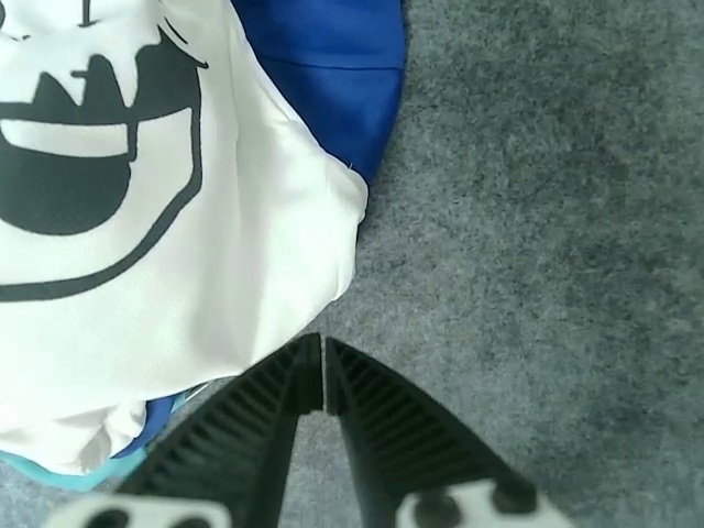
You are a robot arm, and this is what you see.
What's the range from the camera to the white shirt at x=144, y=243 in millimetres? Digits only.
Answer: 144
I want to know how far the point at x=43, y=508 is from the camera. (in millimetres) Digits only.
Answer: 281
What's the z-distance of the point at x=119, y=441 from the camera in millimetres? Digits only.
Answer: 211
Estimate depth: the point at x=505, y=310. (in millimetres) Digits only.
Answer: 242
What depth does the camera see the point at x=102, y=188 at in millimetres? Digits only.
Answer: 139
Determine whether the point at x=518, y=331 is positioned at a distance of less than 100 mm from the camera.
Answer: no
